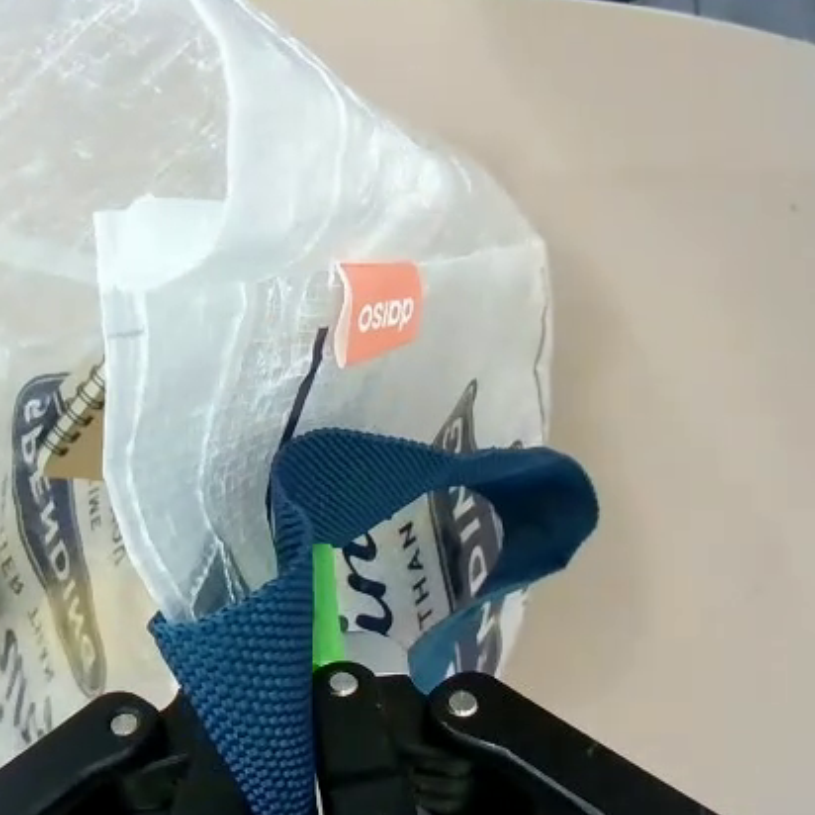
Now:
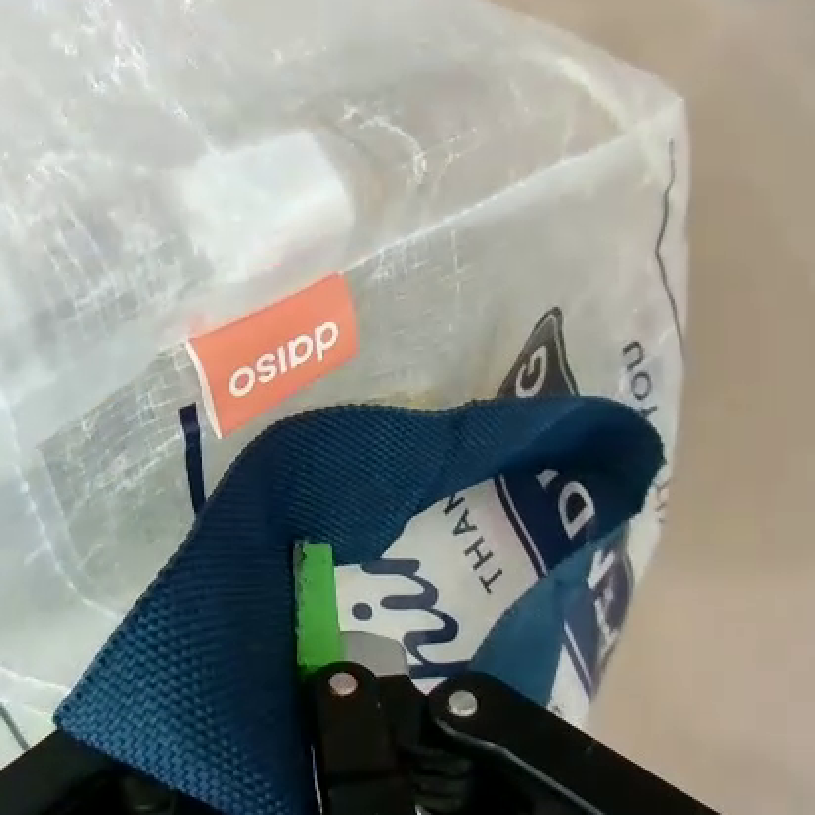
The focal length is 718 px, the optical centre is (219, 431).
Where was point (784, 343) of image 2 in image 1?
[630, 479]
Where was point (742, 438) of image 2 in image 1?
[600, 566]
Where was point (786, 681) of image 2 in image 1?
[670, 771]
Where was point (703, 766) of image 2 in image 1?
out of view
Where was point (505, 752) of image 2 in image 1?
on the gripper
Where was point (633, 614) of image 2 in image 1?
hidden
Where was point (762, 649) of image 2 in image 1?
[643, 748]
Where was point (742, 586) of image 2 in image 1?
[615, 695]
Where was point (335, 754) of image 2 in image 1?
on the gripper
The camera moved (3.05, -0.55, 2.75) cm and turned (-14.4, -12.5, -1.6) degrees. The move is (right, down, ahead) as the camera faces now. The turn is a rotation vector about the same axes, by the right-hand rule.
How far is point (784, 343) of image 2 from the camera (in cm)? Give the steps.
In image 1: (630, 479)
Lens distortion: too large to triangulate
Depth by eye ≈ 25.2 cm
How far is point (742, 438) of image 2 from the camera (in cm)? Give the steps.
In image 1: (600, 566)
Lens distortion: too large to triangulate
Depth by eye ≈ 27.8 cm
